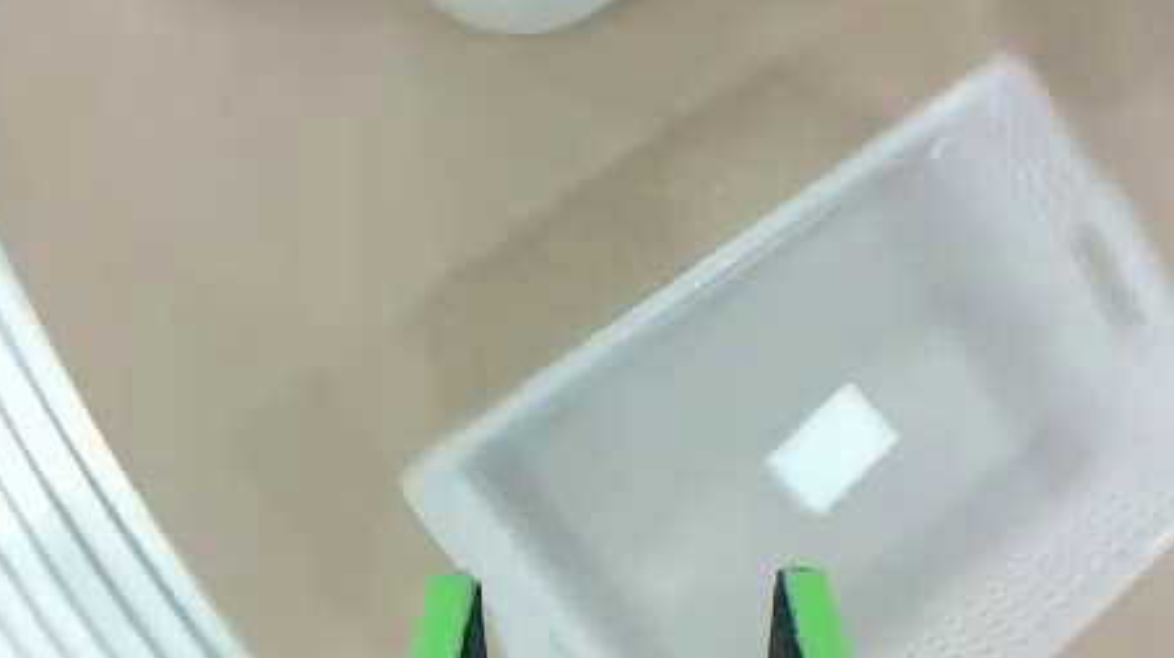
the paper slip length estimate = 53 mm
